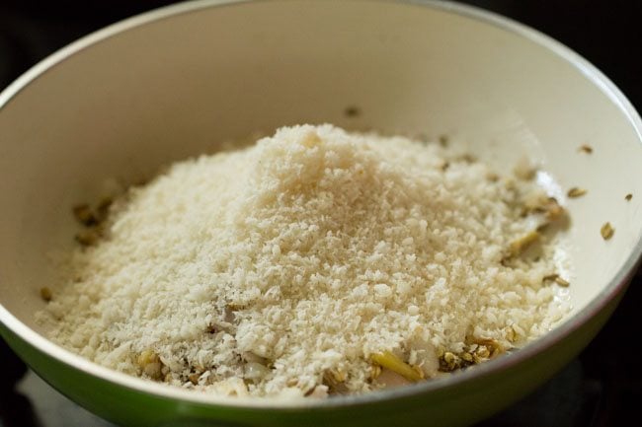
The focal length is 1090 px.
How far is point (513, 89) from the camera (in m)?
0.412
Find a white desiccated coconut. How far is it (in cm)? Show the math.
Position in the image: (303, 267)
Opposite edges: (58, 291), (548, 244)
Apparent size = sqrt((548 - 58)**2 + (291 - 244)**2) = 492 px
Real size ~ 15.0 cm
Distance from the camera = focal length * real size / apparent size = 1090 * 15.0 / 492 = 33.2 cm
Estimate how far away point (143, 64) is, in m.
0.416
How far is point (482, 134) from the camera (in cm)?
41.7
